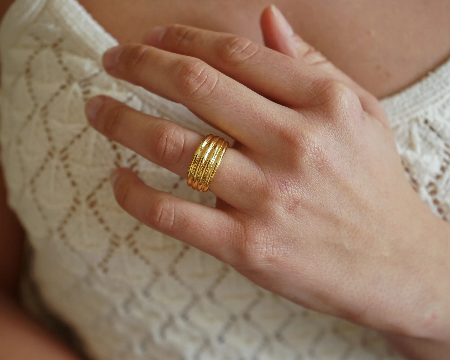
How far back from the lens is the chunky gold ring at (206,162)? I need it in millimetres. about 175 millimetres
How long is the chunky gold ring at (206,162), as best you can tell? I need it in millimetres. about 20 millimetres
